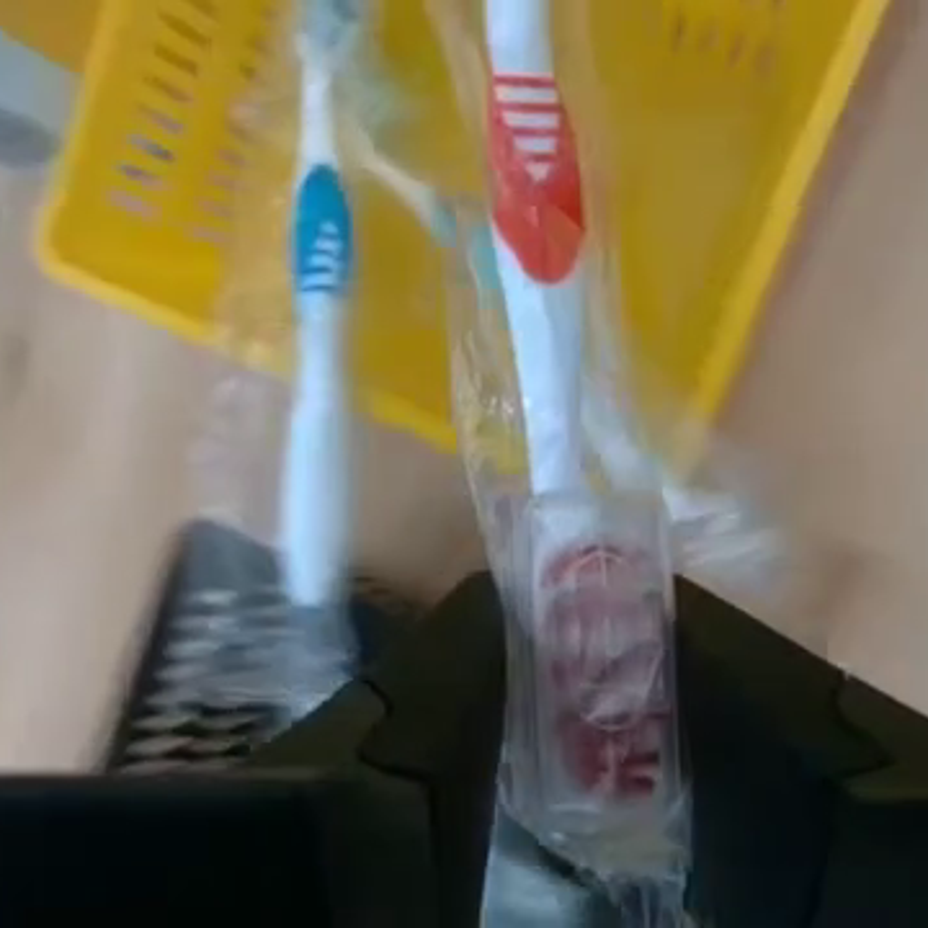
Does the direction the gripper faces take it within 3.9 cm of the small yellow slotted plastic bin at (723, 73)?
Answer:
No
